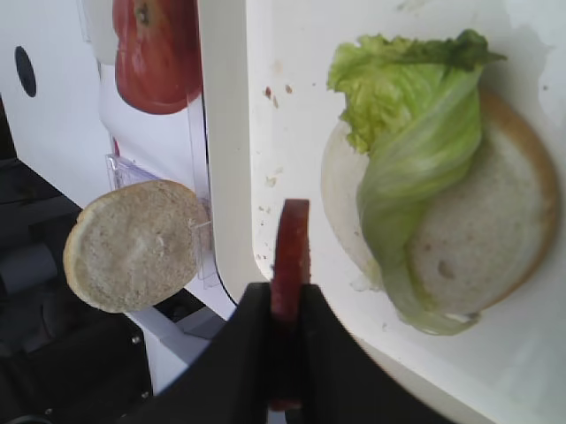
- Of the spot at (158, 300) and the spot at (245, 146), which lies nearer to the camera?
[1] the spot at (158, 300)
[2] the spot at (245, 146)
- [2] the spot at (245, 146)
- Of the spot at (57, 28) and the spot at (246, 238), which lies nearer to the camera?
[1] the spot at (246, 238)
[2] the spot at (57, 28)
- [1] the spot at (246, 238)
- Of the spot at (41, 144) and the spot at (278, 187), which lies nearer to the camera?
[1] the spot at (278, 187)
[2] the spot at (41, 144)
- [1] the spot at (278, 187)
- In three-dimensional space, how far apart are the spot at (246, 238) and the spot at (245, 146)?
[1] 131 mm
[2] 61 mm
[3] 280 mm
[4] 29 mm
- [2] 61 mm
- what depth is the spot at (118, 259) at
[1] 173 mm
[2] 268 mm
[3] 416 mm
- [2] 268 mm
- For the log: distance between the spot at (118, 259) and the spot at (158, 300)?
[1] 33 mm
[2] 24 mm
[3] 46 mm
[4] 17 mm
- [3] 46 mm
